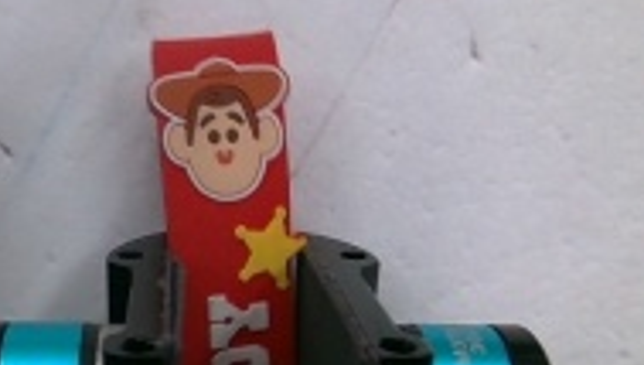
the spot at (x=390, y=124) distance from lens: 11 cm
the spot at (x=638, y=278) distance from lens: 12 cm
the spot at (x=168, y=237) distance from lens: 8 cm
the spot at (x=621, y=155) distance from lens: 12 cm
